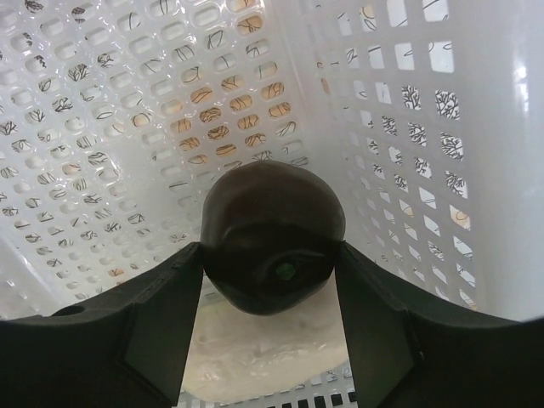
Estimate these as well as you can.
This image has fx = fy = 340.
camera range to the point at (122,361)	7.1 cm
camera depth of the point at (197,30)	14.3 cm
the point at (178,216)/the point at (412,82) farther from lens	The point at (178,216)
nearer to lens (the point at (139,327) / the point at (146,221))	The point at (139,327)
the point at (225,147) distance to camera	16.8 cm
